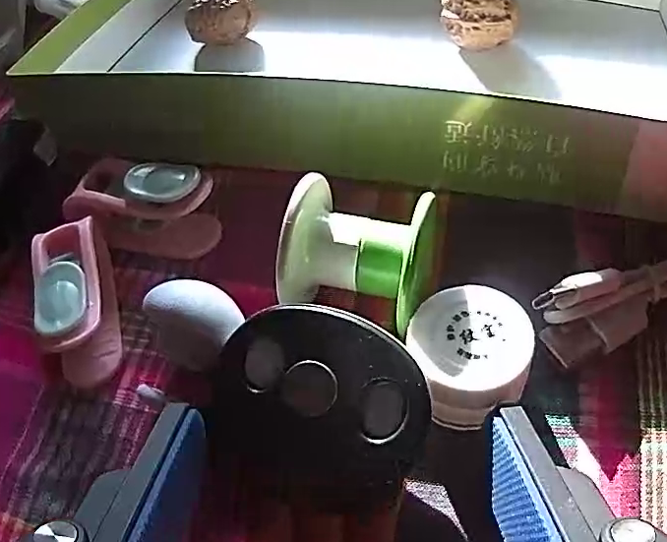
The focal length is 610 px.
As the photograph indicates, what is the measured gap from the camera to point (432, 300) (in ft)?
0.418

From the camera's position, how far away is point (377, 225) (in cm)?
13.3

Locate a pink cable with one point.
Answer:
(637, 288)

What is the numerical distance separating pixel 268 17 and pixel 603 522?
241mm

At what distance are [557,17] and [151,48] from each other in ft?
0.584

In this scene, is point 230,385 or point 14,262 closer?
point 230,385

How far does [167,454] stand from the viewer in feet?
0.321

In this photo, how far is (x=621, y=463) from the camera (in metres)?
0.116

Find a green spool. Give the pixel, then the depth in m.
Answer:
(357,259), 0.130 m

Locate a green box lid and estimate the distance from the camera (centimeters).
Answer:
[342, 136], 16.5 centimeters

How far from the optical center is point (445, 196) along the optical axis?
17.1cm

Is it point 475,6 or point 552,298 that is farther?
point 475,6

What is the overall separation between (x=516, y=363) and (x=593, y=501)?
0.037 m

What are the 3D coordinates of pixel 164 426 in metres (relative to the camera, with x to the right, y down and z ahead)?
(-0.030, 0.028, 0.104)

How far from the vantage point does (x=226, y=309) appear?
0.131 metres

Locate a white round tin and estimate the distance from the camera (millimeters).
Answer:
[472, 337], 120 millimeters

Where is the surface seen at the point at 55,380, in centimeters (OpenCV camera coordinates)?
(-7.3, 2.9, 14.5)

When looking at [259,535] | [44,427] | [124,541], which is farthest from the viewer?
[44,427]

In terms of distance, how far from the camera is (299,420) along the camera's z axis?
0.113 metres

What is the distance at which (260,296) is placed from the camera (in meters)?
0.156

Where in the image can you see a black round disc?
(320, 406)
